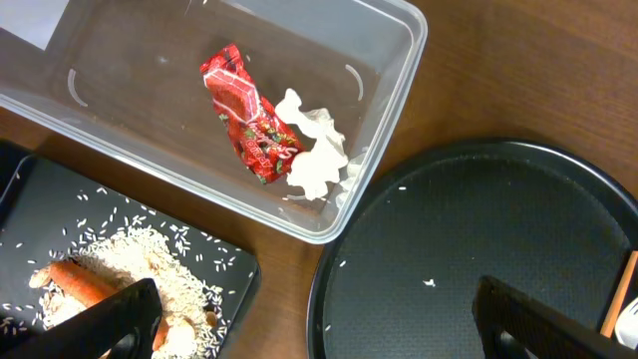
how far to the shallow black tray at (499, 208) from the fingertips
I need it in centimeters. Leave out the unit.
29.4
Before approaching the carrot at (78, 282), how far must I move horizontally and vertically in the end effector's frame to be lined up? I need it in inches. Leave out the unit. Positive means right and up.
[-8.6, -5.5]
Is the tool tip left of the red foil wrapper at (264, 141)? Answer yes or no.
no
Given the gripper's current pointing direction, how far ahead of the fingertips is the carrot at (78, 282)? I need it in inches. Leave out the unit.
5.8
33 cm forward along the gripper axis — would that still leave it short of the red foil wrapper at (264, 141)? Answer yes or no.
no
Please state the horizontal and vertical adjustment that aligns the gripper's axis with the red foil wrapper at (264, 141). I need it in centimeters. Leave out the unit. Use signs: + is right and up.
[-5.3, -3.2]
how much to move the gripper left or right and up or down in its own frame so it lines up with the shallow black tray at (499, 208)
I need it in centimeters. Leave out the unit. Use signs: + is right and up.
[18.2, -9.7]
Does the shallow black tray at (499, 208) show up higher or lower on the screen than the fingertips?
higher
